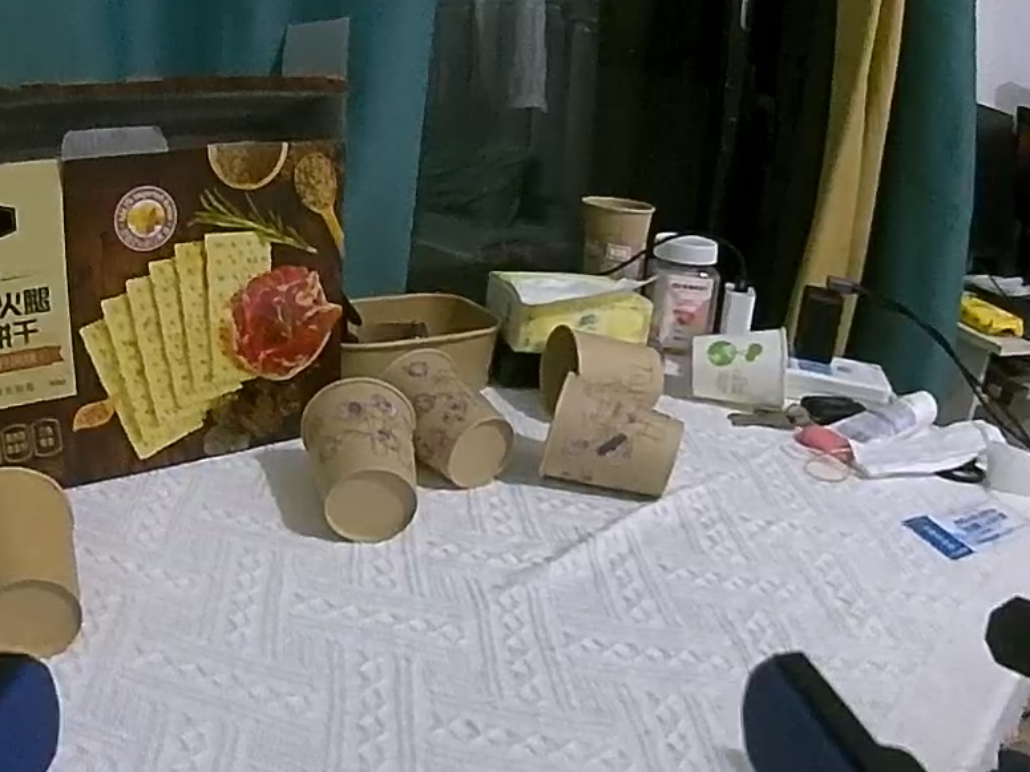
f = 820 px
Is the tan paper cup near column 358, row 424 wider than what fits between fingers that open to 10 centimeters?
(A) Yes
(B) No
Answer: B
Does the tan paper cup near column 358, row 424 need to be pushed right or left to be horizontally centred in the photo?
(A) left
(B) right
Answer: B
